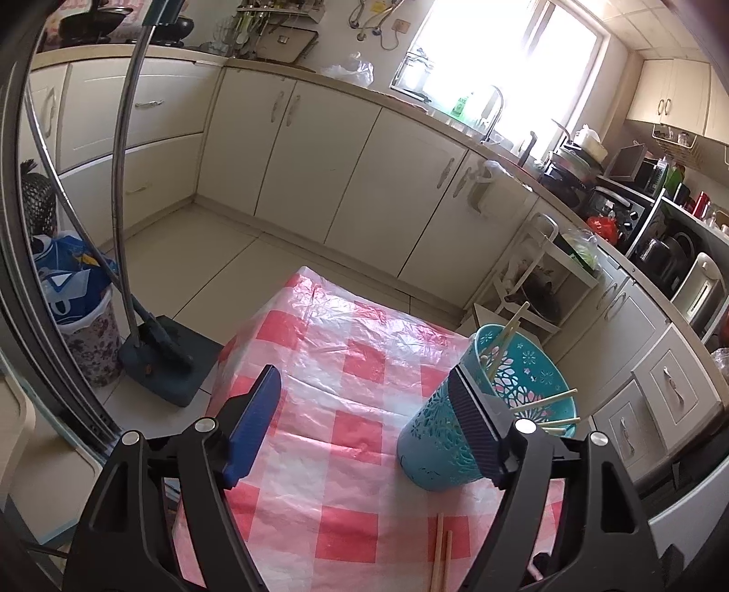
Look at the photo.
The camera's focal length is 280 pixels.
Prompt: Which is closest to the camera between the surface at <510, 221> and the surface at <401, 260>?
Response: The surface at <510, 221>.

Prompt: How far off is the surface at <431, 141> from whoever took this picture? Use millimetres.
Response: 950 mm.

Prompt: the surface at <283, 324> further than 500 mm from cam
Response: No.

Prompt: Please determine how far apart the surface at <438, 94> and the surface at <507, 222> are. Use millimetres.
Response: 905 mm.

Prompt: How do the surface at <507, 222> and the surface at <401, 262> compare, which is closer to the camera?
Response: The surface at <507, 222>.

Prompt: Say how far the surface at <401, 262> is from the surface at <401, 260>. Use millimetres.
Response: 7 mm.

Prompt: How far is the surface at <283, 324> from the surface at <510, 221>? Use millimetres.
Response: 1086 mm.

